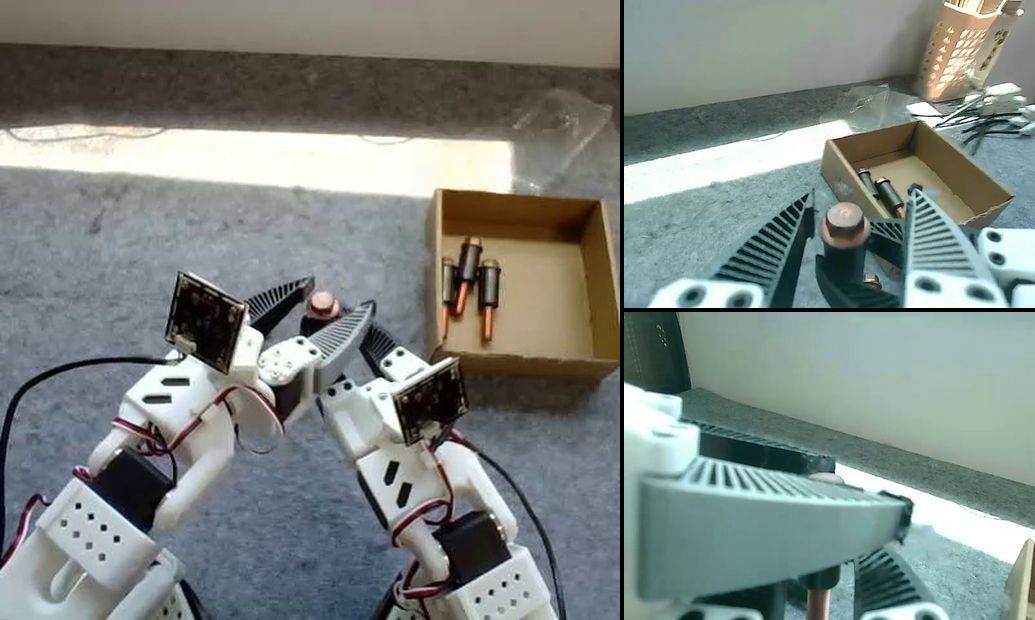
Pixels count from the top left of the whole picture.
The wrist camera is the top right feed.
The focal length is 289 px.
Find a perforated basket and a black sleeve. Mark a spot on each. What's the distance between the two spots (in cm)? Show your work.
Perforated basket: at (958, 45), depth: about 49.6 cm
Black sleeve: at (846, 256), depth: about 11.8 cm
Offset in the image plane: about 31.1 cm
Depth offset = 49.6 - 11.8 = 37.8 cm
Straight-line distance = sqrt(offset in the image plane^2 + depth offset^2) = sqrt(31.1^2 + 37.8^2) = 48.9 cm
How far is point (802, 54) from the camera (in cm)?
49.1
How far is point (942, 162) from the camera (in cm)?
37.9
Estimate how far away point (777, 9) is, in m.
0.428
